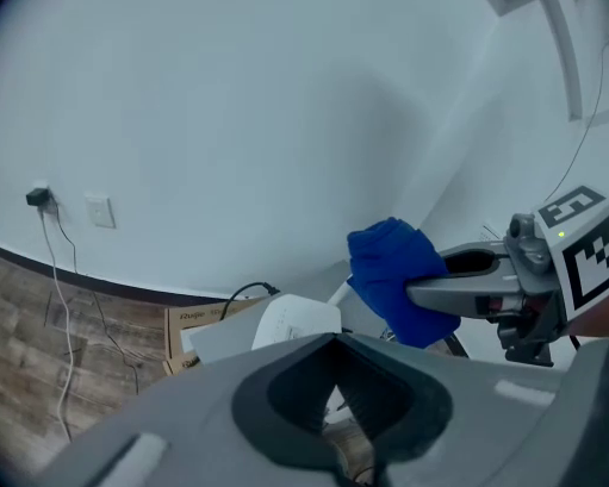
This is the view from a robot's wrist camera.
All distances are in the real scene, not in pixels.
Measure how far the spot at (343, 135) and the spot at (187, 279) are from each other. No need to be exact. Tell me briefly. It comes to 0.62 metres.
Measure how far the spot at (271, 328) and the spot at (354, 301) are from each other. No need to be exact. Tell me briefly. It comes to 0.22 metres.
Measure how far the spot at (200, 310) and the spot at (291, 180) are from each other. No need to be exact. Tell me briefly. It comes to 0.40 metres.
